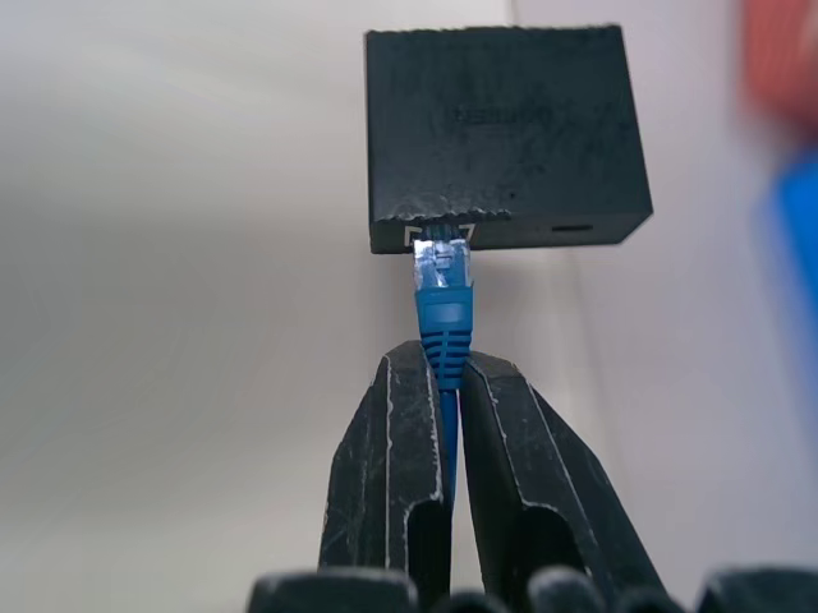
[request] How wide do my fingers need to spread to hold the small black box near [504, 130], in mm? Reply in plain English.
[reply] Side to side, the width of the small black box near [504, 130] is about 54 millimetres.
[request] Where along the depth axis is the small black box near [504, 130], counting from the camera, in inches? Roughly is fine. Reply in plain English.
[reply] The small black box near [504, 130] sits 4 inches from the camera.
